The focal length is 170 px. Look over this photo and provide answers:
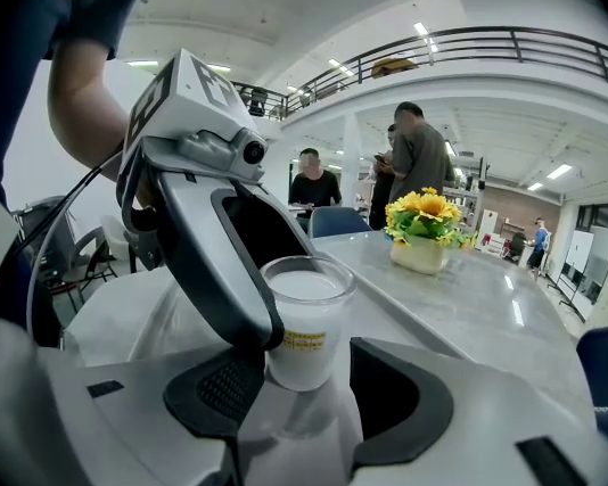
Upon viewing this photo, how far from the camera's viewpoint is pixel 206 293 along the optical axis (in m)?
0.077

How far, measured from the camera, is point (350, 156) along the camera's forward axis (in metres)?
2.938

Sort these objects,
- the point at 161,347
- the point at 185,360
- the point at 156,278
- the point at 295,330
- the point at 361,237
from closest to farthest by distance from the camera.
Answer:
the point at 295,330 < the point at 185,360 < the point at 161,347 < the point at 156,278 < the point at 361,237

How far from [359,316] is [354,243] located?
381 mm

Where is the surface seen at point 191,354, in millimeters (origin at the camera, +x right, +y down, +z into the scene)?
(-95, 93, 113)

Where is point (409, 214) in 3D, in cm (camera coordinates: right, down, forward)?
(21.4, -6.0, 31.7)

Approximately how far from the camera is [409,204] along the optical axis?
1.055 feet

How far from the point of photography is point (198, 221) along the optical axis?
86 millimetres

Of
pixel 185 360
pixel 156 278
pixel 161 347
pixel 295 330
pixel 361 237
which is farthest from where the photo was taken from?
pixel 361 237

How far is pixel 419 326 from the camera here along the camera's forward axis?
0.144 meters

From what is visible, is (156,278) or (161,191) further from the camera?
(156,278)

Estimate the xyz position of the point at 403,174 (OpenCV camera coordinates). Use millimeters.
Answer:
(577, -404, 889)

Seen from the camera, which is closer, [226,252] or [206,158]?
[226,252]

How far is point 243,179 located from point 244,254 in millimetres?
75

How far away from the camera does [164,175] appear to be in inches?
3.35

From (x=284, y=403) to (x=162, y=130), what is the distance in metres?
0.212

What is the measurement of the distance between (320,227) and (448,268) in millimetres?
456

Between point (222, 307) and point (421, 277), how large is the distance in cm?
37.6

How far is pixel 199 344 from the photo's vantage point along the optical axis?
0.451 feet

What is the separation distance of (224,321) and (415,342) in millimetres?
174

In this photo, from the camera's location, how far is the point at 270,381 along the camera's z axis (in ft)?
0.363

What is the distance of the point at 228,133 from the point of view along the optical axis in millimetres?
122

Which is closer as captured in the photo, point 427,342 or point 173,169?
point 173,169
